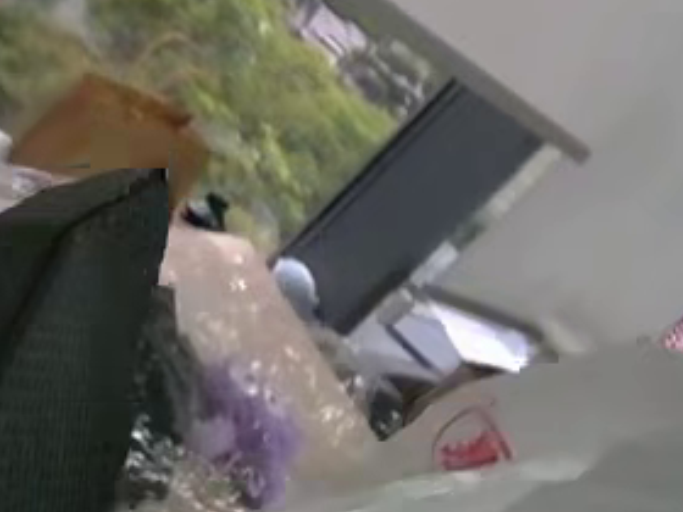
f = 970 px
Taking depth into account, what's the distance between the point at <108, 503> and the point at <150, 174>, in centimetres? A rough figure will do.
~3 cm.
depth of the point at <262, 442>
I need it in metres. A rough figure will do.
~0.61 m.
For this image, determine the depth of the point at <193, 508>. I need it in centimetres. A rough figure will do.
~54 cm.
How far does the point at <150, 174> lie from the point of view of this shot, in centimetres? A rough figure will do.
~10 cm.
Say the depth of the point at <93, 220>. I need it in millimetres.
~83 mm.
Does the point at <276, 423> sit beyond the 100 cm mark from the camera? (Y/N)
N.
